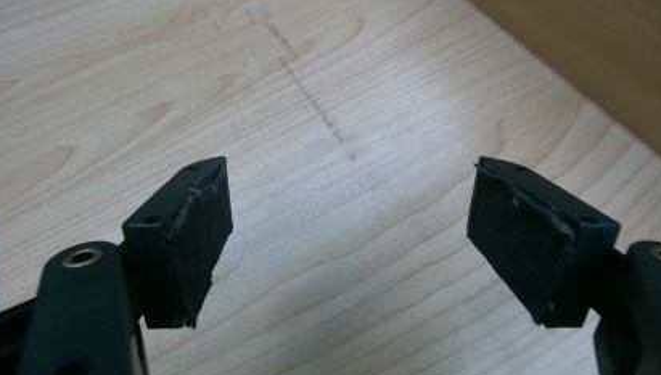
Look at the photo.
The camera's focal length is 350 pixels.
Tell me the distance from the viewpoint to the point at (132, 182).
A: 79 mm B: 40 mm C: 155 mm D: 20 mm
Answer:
C: 155 mm
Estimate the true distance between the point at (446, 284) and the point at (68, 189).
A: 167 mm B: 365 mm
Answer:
A: 167 mm
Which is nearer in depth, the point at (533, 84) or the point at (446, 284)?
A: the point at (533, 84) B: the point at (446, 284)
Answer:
B: the point at (446, 284)
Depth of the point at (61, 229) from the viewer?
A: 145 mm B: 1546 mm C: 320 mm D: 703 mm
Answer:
A: 145 mm
